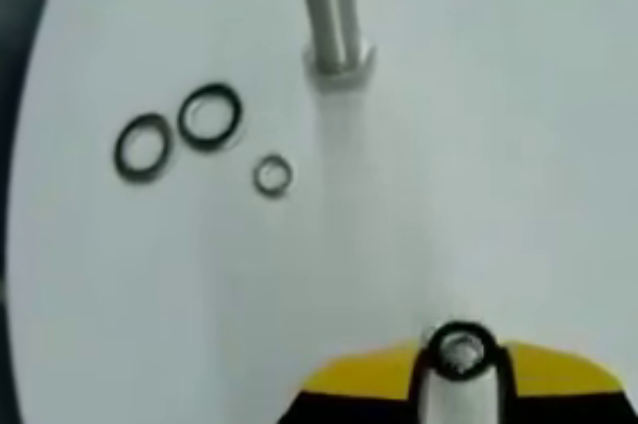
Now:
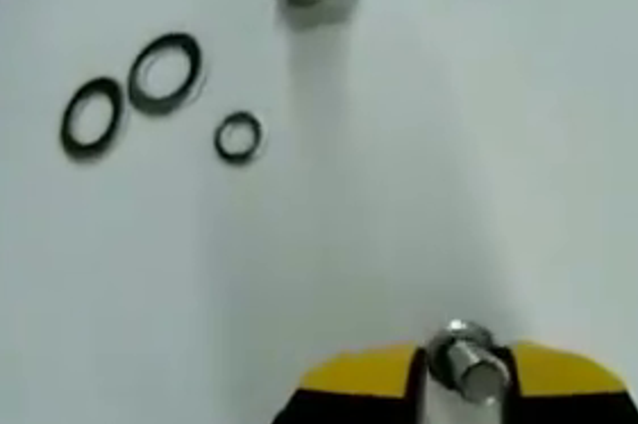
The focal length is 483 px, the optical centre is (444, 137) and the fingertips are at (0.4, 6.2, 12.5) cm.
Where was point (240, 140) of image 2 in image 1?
[275, 178]
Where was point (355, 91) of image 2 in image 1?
[371, 146]
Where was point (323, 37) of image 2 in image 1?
[344, 100]
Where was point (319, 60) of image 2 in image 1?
[341, 119]
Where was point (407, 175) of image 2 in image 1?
[407, 214]
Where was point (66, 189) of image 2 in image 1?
[115, 208]
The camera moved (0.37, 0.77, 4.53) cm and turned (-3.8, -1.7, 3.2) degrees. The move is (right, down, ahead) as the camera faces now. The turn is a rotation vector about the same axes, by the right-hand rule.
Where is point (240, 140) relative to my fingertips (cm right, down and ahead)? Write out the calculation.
Match in image 1: (275, 178)
Lens distortion: large, but it has little effect on this depth
Corrected for the turn = (275, 178) rotated by (3.8, 1.7, -3.2) degrees = (293, 154)
Disparity in x = 293 − 240 = 53 px
Pixels from centre = 293 − 444 = -151 px
Depth = (focal length × move right − pixels from centre × move ahead) ÷ disparity = (483 × 0.37 − (-151) × 4.53) ÷ 53 = (178.71 − (-684.03)) ÷ 53 = 862.74 ÷ 53 = 16.3 cm
Right of the camera ≈ -7.3 cm
Down from the camera ≈ 0.1 cm
Offset = (right, down, depth) − fingertips = (-7.3, 0.1, 16.3) − (0.4, 6.2, 12.5) = (-7.7, -6.1, 3.8) cm
Between the fingers? no
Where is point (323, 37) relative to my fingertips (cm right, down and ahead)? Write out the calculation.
Match in image 1: (344, 100)
Lens distortion: too large to triangulate
Depth by eye ≈ 16.9 cm
Right of the camera ≈ -4.4 cm
Down from the camera ≈ -3.6 cm
Offset = (right, down, depth) − fingertips = (-4.4, -3.6, 16.9) − (0.4, 6.2, 12.5) = (-4.8, -9.8, 4.4) cm
Between the fingers? no
